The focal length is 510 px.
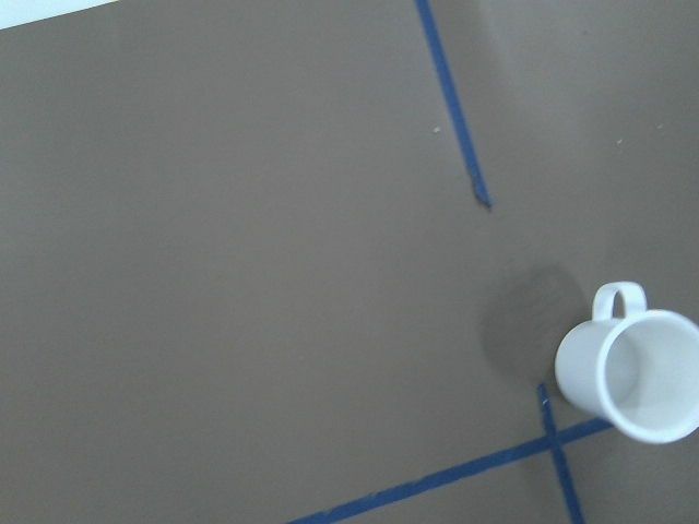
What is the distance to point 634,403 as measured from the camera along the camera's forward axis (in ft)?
1.112

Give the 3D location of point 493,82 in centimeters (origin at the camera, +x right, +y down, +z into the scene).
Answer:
(11.1, -14.0, 39.1)

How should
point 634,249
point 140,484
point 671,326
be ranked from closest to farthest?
point 671,326
point 140,484
point 634,249

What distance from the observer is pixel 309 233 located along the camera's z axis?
1.212 feet

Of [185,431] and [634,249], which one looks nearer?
[185,431]

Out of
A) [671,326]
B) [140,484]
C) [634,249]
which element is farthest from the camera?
[634,249]

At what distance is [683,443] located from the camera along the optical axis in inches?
14.51

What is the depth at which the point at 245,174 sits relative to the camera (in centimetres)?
37.1

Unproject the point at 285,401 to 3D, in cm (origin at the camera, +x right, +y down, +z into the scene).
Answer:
(-4.5, 9.6, 35.6)

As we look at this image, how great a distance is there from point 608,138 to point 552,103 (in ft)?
0.169

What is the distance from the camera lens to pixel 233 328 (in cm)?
35.9

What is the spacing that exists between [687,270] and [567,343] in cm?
11.7

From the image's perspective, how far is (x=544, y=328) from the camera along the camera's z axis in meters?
0.372

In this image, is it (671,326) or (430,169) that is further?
(430,169)

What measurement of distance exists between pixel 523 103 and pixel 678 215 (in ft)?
0.481

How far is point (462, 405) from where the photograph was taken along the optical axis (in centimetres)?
36.3

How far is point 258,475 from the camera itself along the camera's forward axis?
350mm

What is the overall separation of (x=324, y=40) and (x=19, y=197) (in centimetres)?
25.0

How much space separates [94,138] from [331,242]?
18.8 centimetres

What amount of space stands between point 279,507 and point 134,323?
0.162 meters

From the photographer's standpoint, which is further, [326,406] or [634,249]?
[634,249]

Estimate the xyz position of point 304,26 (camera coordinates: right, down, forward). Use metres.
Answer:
(-0.035, -0.181, 0.386)

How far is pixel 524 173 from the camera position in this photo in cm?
38.4
